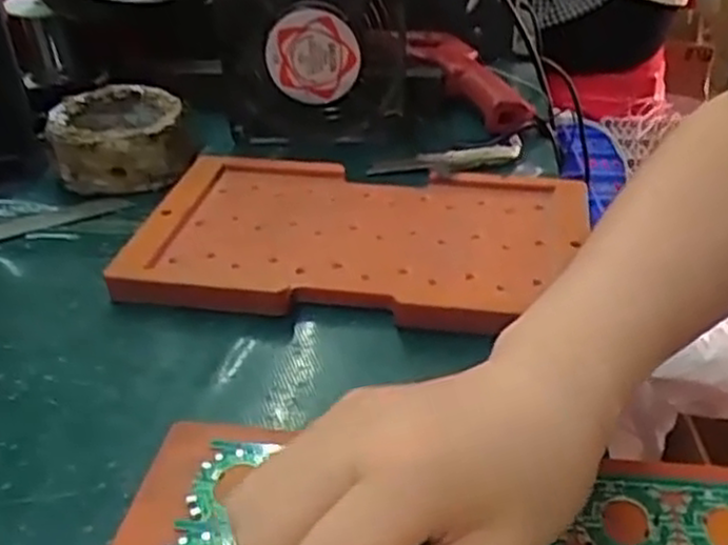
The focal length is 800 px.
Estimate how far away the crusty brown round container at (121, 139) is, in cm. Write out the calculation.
Edges: (46, 139), (196, 140)
Physical size ≈ 9.6 cm
Size in the image = √((196 - 46)² + (140 - 139)²) = 150 px
Depth = focal length × physical size / size in the image = 800 × 9.6 / 150 = 51.2 cm
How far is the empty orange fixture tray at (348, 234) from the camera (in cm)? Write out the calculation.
Edges: (137, 228), (571, 258)
Physical size ≈ 23.9 cm
Size in the image = √((571 - 137)² + (258 - 228)²) = 435 px
Depth = focal length × physical size / size in the image = 800 × 23.9 / 435 = 44.0 cm
